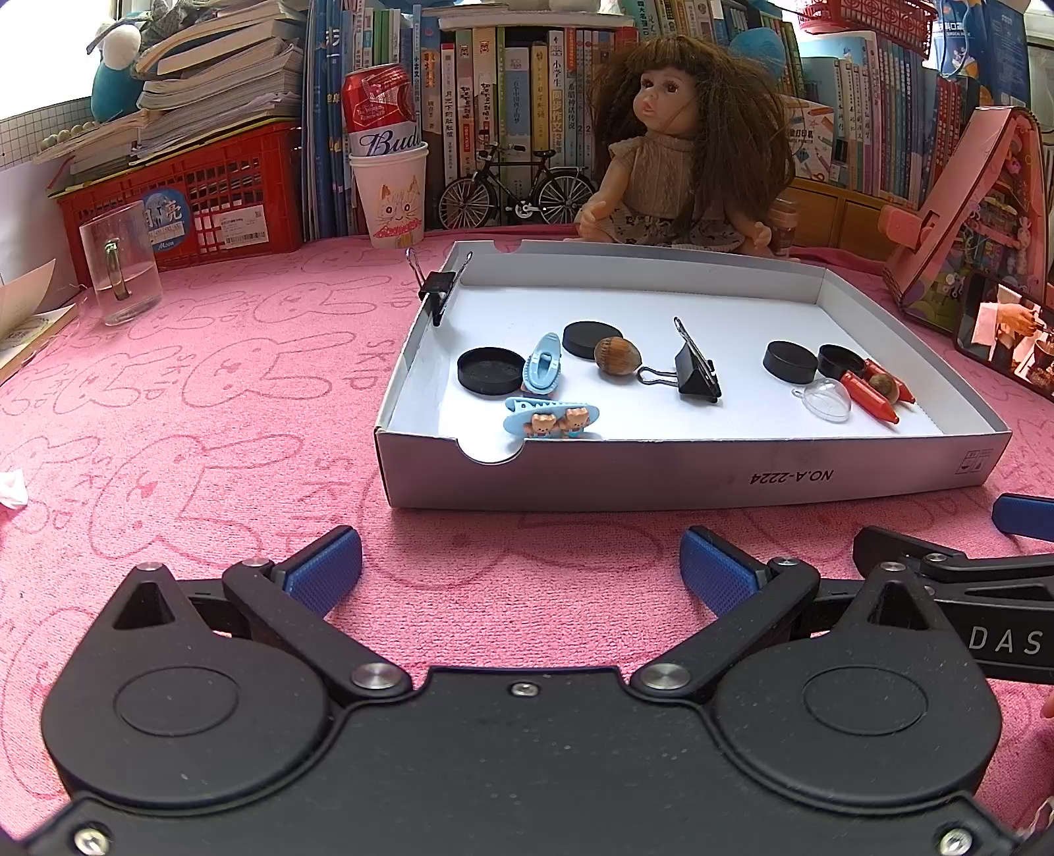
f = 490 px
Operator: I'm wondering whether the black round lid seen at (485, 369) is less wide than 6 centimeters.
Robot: yes
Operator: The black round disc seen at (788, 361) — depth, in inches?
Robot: 9.9
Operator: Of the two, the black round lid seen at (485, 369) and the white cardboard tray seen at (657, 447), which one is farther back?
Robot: black round lid
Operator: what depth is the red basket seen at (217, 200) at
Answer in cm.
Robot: 43.5
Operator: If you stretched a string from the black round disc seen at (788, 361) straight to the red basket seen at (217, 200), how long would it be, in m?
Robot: 0.570
